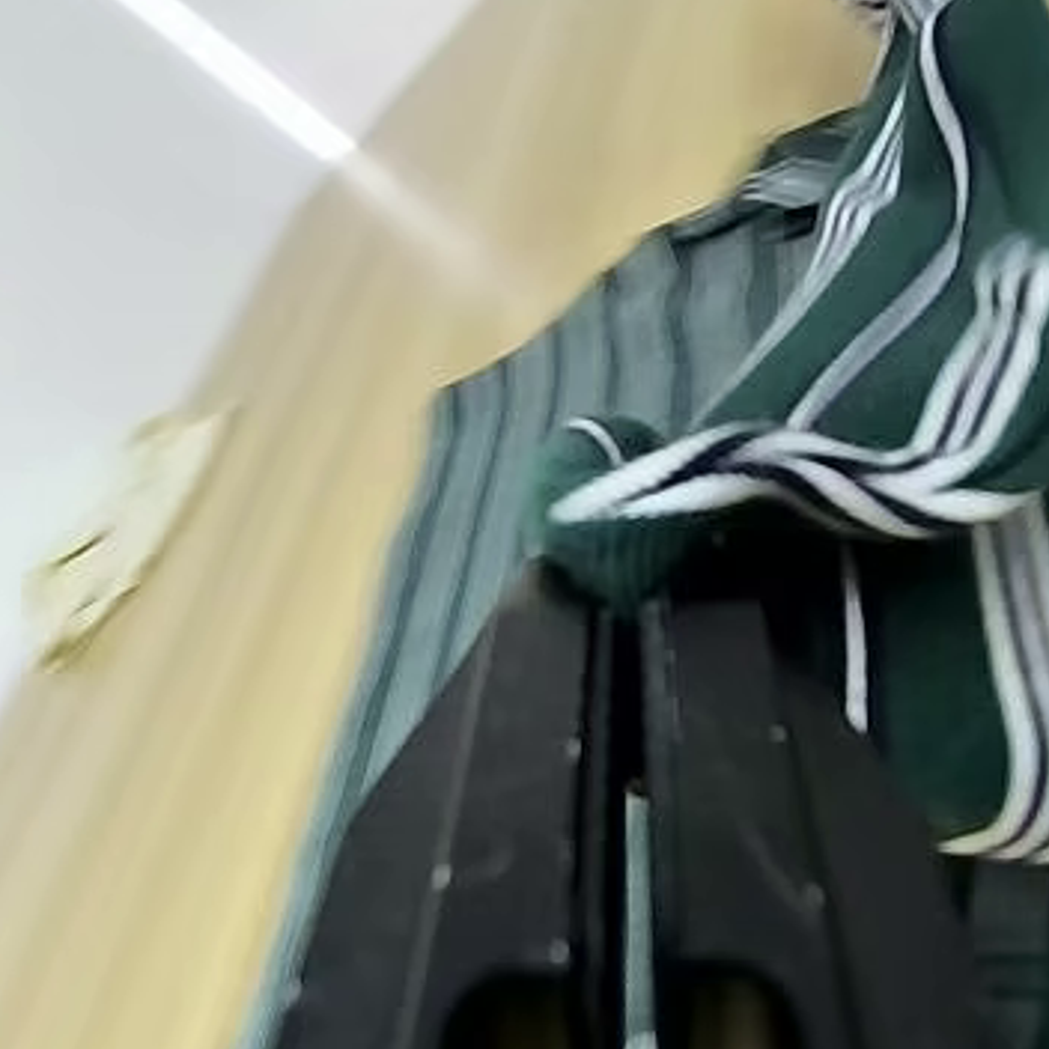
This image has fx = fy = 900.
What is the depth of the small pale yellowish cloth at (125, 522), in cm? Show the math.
Real span: about 21.2 cm
Opposite edges: (35, 644), (206, 414)
Span in the image = sqrt((206 - 35)^2 + (644 - 414)^2) = 287 px
Distance from the camera = focal length * real span / span in the image = 900 * 21.2 / 287 = 66.5 cm
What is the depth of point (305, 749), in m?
0.33
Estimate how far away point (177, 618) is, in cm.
52.6
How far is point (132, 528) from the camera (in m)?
0.67
